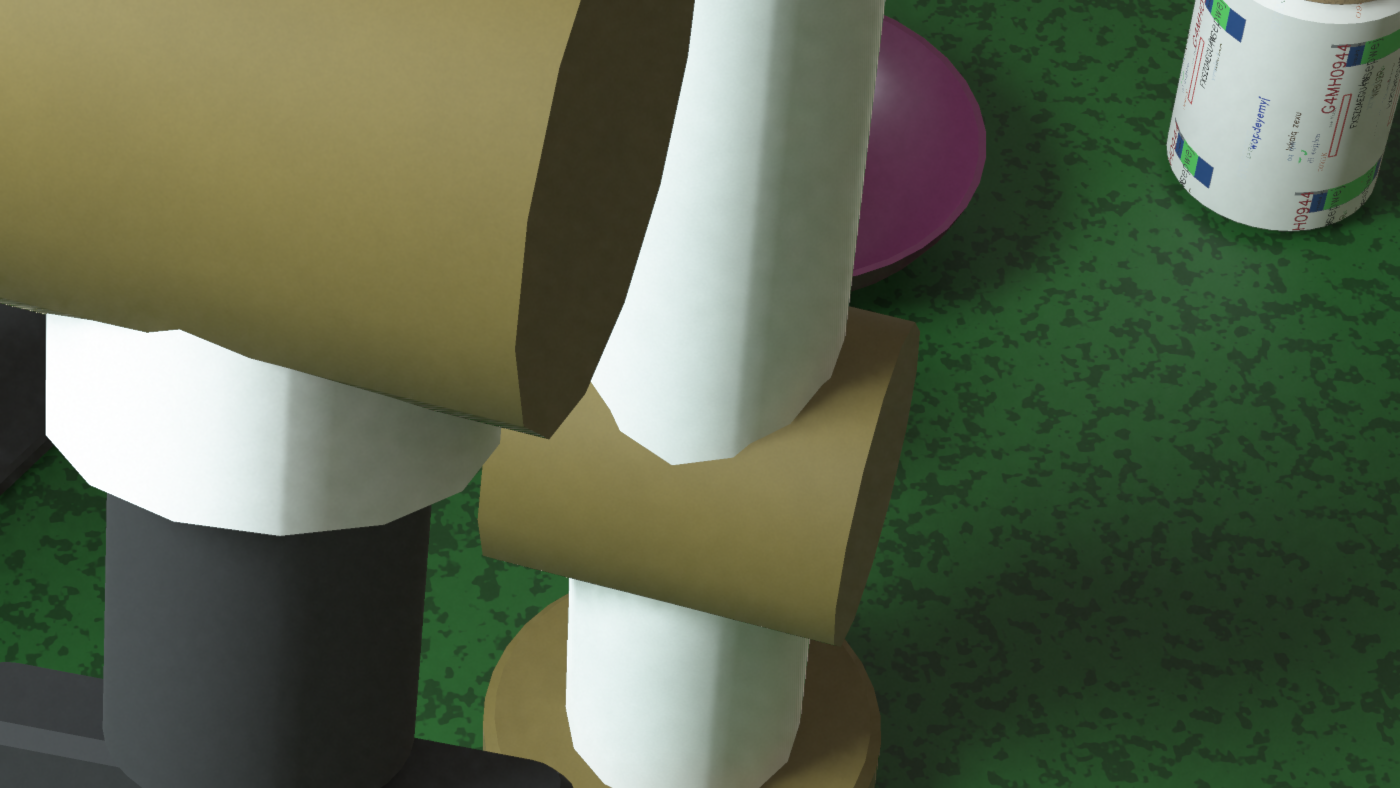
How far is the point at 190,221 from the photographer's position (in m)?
0.53

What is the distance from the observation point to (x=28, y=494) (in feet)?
4.19

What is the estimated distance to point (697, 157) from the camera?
3.058ft

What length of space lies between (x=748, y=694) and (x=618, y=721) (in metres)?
0.05

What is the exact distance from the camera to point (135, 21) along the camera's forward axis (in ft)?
1.71

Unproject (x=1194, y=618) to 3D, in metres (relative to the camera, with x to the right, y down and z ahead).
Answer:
(0.185, 0.084, 1.263)

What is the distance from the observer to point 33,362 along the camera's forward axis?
1.31 meters

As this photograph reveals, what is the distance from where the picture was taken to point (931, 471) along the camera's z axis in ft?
4.29

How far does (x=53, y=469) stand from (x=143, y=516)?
2.327 ft

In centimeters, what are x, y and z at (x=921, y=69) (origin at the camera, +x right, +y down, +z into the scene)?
(9.2, -13.5, 140.7)

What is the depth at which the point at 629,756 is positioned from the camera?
44.75 inches

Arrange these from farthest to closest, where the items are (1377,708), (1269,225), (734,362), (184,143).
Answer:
(1269,225) > (1377,708) > (734,362) > (184,143)

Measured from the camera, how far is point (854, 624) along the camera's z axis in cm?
125.3

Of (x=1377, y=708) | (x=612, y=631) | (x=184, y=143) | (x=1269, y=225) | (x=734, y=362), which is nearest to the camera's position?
(x=184, y=143)

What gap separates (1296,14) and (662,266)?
0.44m

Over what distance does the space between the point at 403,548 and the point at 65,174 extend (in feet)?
0.34

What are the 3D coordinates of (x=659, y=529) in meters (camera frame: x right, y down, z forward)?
(-0.012, 0.041, 1.030)

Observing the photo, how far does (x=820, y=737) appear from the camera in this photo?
3.849 feet

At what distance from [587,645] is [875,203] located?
344mm

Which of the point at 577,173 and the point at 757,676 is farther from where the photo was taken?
the point at 757,676

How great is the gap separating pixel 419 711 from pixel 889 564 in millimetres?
188
